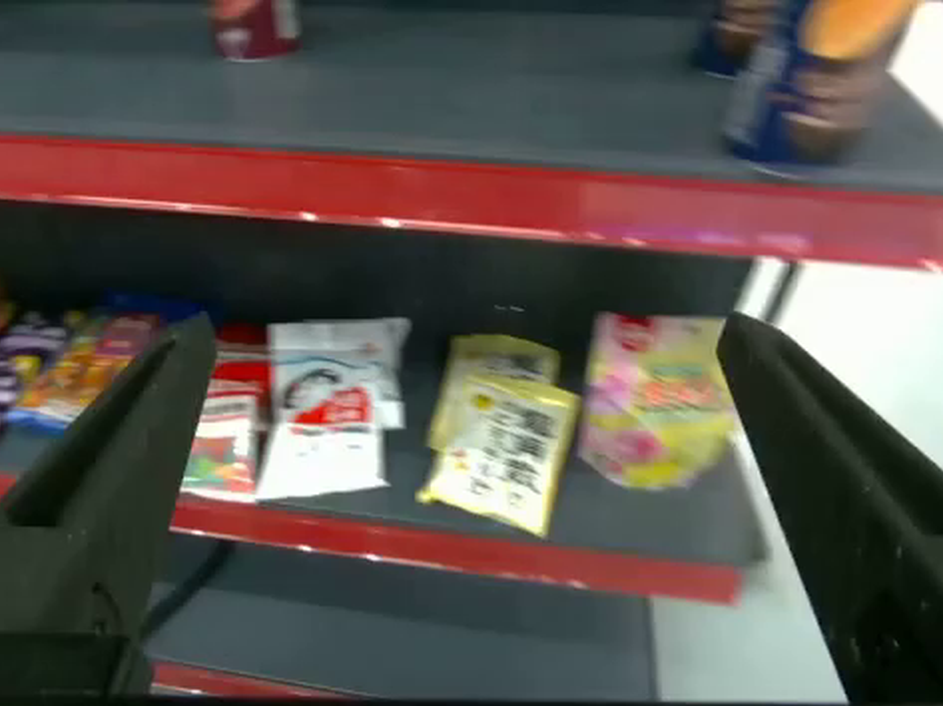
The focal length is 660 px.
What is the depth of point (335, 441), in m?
0.730
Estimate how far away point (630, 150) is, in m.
0.388
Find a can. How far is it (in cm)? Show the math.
Position in the image: (816, 76)
Edge pixels: (758, 48), (875, 98)
Size in the image = sqrt((875 - 758)^2 + (98 - 48)^2) = 127 px
True size: about 6.3 cm
Depth = focal length * true size / size in the image = 660 * 6.3 / 127 = 32.7 cm
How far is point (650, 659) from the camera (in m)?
1.000
